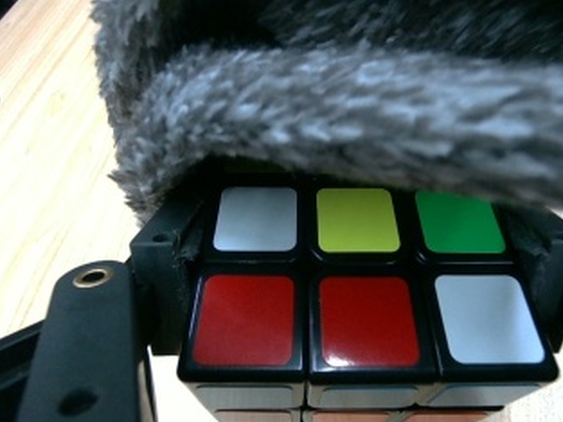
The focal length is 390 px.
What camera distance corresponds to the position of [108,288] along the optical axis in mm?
69

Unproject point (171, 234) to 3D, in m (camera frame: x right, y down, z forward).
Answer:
(-0.021, 0.004, 0.076)

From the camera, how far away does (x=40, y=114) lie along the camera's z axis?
345mm

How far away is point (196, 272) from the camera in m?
0.079

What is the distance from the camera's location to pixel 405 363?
64mm

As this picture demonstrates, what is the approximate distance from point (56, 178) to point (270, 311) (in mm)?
274

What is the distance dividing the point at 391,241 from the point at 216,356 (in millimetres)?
40

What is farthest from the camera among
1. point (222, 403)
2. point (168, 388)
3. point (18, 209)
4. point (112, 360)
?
point (18, 209)

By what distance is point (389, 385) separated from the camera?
0.065 metres

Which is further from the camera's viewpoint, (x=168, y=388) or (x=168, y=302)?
(x=168, y=388)

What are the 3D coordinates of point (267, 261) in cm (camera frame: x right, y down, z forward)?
(-0.3, 1.0, 7.9)

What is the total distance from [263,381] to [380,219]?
39 millimetres

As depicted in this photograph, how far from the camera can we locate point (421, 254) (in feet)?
0.250

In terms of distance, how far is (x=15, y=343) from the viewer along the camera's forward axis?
0.069 meters

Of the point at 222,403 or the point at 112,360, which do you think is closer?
the point at 112,360

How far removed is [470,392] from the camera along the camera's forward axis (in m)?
0.066

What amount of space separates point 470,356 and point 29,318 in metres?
0.246

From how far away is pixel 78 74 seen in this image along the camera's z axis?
36.0 centimetres

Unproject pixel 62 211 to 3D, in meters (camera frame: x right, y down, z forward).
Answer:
(-0.145, 0.000, 0.273)

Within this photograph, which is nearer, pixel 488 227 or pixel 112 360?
pixel 112 360

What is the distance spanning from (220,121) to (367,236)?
37 millimetres

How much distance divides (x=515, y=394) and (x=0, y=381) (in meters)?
0.086

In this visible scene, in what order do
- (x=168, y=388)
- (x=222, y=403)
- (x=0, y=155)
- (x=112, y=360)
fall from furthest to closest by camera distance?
(x=0, y=155) → (x=168, y=388) → (x=222, y=403) → (x=112, y=360)
